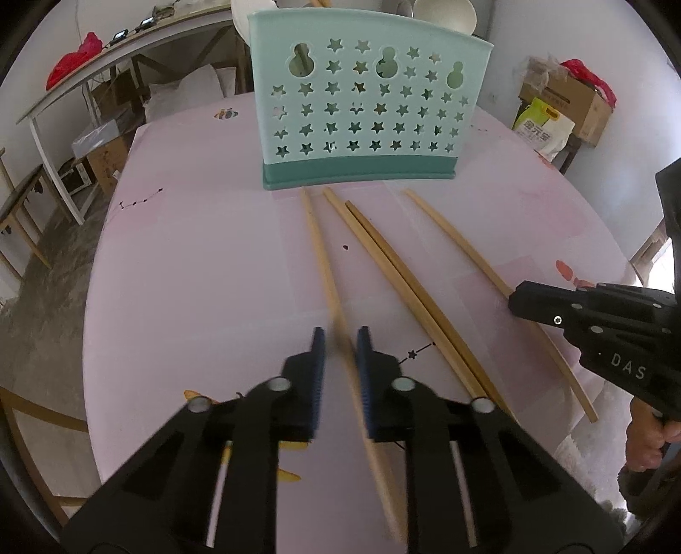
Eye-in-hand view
Question: how far away is point (545, 246) from the camera in this shot
A. 19.2 cm
B. 10.0 cm
Answer: A. 19.2 cm

Question: How distant is point (147, 199) from point (545, 246)?
A. 21.7 cm
B. 38.5 cm
Answer: B. 38.5 cm

Question: Between point (223, 247) and point (298, 278), what's the distance?
A. 9.8 cm
B. 5.9 cm
C. 16.0 cm
Answer: B. 5.9 cm

Question: Farther one, point (293, 252) or point (147, 199)?
A. point (293, 252)
B. point (147, 199)
Answer: B. point (147, 199)

Question: Guess how far point (341, 228) is from the lens.
A. 40.2 cm
B. 18.3 cm
Answer: B. 18.3 cm

